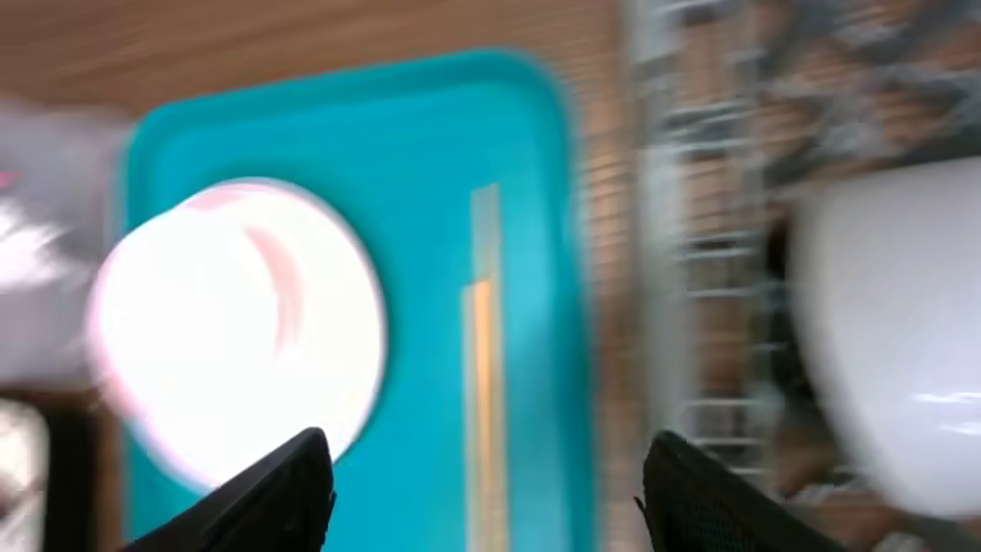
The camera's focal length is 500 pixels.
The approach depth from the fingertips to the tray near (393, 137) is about 23.1 cm.
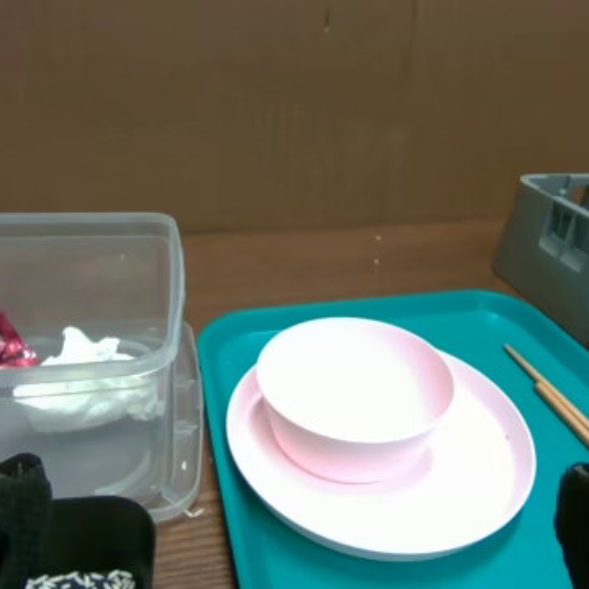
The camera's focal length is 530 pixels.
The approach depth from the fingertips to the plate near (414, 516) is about 13.5 cm.
